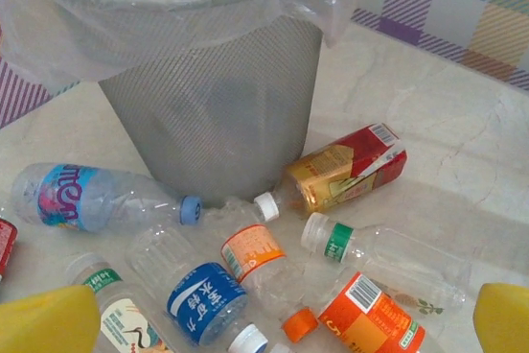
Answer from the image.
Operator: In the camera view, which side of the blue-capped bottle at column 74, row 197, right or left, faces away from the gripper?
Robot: Left
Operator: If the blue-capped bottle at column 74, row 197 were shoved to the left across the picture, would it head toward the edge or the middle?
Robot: The edge
